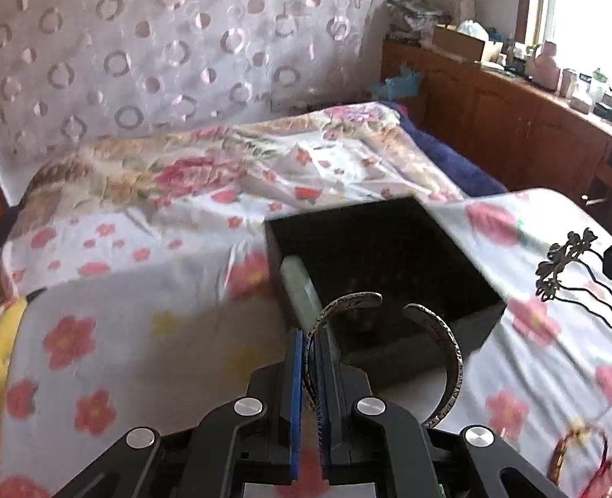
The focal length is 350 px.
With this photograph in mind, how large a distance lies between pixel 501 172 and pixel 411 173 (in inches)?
31.13

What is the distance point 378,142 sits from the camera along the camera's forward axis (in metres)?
1.106

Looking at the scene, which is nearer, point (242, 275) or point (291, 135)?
point (242, 275)

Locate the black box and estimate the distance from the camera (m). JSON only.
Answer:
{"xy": [393, 259], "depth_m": 0.282}

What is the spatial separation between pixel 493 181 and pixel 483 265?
808mm

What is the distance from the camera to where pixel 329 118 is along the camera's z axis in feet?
4.090

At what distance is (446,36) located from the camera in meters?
1.475

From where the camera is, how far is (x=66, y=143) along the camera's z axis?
1539 millimetres

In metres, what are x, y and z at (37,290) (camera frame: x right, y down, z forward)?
(-0.505, 0.076, 0.505)

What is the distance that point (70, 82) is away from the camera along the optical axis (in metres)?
1.351

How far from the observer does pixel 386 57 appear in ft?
6.305

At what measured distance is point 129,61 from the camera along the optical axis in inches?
56.63

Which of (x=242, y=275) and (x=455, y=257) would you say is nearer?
(x=455, y=257)

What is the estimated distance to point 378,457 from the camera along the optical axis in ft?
0.198

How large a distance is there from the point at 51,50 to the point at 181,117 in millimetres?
873

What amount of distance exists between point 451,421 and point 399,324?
0.080 metres

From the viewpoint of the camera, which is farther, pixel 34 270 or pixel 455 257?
pixel 34 270

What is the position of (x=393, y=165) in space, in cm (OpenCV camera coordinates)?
(26.0, -24.9, 99.4)

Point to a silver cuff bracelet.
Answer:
(451, 359)
